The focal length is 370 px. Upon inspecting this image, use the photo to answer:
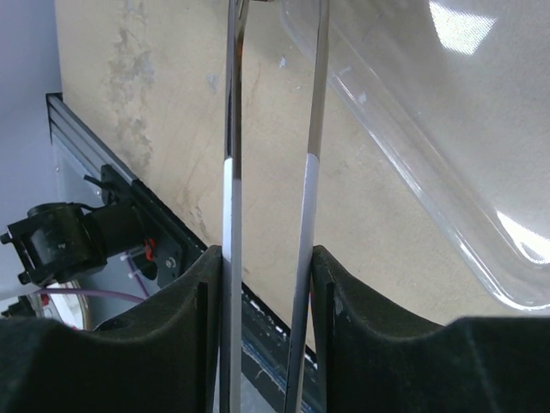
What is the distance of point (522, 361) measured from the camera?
32 mm

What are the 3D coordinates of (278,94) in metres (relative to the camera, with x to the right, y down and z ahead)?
(0.003, -0.086, 0.287)

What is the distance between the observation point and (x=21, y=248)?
387mm

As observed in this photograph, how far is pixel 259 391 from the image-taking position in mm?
424

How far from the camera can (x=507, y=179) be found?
198 millimetres

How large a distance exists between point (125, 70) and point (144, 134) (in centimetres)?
7.5

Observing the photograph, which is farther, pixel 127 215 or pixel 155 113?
pixel 127 215

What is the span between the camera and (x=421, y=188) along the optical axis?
23.3 centimetres

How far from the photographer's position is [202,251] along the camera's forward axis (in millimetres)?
430

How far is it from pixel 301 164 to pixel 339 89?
0.067m

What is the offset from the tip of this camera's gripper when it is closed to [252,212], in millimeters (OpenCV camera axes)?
(-19, -13, 203)

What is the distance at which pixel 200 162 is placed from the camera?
38.3cm

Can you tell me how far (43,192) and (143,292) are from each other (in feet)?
1.063

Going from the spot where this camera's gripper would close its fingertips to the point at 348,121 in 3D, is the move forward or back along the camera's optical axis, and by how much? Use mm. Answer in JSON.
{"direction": "forward", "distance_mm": 104}

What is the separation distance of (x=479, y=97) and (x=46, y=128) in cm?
68.2

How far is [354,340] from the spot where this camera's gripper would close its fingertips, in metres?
0.083

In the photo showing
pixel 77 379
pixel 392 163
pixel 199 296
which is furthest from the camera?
pixel 392 163

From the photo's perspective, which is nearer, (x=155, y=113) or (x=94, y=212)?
(x=155, y=113)

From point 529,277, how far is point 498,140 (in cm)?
7.8

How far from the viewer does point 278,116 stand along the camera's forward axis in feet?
0.963

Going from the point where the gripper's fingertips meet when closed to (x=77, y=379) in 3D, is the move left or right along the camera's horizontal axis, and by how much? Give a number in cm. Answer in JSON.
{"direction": "left", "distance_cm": 1.9}

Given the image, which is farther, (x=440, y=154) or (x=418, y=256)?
(x=418, y=256)

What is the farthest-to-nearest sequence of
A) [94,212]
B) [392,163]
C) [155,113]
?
1. [94,212]
2. [155,113]
3. [392,163]

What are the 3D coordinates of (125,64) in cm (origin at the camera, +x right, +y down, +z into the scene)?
(-17.2, -16.3, 42.6)

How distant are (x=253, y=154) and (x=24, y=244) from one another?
0.270m

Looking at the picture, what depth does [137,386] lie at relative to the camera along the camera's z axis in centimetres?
5.5

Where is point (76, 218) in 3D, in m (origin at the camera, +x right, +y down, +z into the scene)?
(-0.230, 0.015, 0.426)
